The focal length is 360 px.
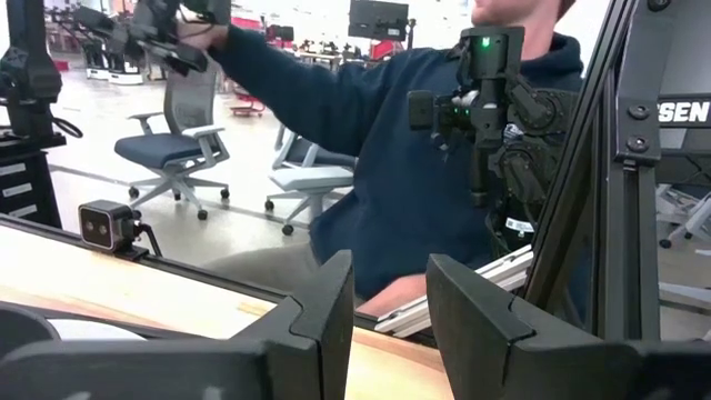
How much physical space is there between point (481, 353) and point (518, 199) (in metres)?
0.464

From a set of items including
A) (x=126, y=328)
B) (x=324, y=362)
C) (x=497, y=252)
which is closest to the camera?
(x=324, y=362)

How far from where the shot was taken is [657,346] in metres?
0.035

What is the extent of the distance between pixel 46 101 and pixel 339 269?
887 mm

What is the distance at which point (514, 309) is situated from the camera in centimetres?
6.8

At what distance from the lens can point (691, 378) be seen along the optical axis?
3.5 centimetres

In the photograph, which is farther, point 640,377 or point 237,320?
point 237,320

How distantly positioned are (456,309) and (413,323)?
267 mm

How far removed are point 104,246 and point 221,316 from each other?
17.2 centimetres

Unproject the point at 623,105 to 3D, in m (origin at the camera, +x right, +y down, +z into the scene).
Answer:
(0.138, -0.051, 0.185)

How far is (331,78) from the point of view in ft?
1.941

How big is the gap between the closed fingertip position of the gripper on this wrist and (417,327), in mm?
245

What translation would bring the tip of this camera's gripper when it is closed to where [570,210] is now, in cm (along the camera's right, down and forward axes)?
(13.1, -1.5, 12.9)

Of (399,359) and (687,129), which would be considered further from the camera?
(399,359)

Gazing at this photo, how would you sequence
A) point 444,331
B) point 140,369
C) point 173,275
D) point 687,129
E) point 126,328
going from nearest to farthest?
point 140,369, point 444,331, point 687,129, point 126,328, point 173,275

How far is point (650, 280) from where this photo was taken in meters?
0.156

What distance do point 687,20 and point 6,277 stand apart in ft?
1.892

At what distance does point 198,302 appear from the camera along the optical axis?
0.363 m

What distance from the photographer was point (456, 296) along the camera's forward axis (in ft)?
0.263

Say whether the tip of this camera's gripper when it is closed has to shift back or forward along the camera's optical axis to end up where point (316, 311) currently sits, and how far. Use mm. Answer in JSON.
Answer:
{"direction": "back", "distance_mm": 42}

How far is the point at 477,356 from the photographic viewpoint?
0.231 ft

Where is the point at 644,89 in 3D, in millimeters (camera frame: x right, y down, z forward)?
(148, -59, 183)

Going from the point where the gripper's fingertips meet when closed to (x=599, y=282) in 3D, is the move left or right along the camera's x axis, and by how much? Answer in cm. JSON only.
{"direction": "right", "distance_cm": 10.2}

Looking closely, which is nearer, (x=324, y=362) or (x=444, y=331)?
(x=324, y=362)

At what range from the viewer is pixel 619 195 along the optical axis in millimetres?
174

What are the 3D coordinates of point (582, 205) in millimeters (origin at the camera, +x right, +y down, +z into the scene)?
(146, 1, 232)

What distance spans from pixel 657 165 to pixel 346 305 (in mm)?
181
